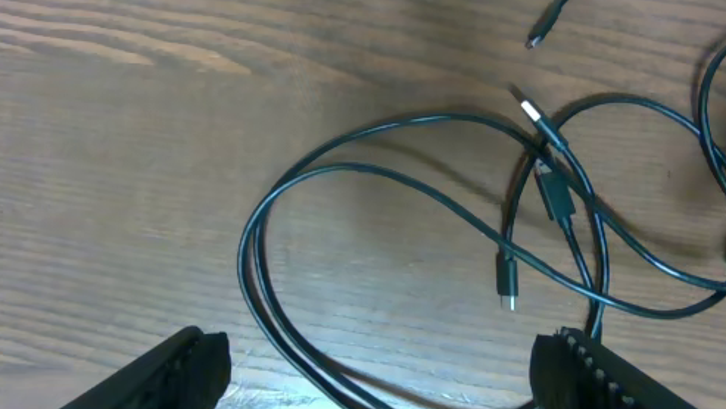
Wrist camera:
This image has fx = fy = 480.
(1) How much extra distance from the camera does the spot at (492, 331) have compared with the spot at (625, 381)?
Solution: Around 0.195 meters deeper.
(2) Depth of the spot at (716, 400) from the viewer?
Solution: Somewhere near 0.256 meters.
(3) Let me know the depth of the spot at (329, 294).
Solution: It's 0.273 meters away.
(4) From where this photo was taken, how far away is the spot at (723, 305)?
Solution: Its depth is about 0.262 meters.
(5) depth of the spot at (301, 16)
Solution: 0.294 meters from the camera.
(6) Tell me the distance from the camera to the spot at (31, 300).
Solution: About 0.279 meters from the camera.
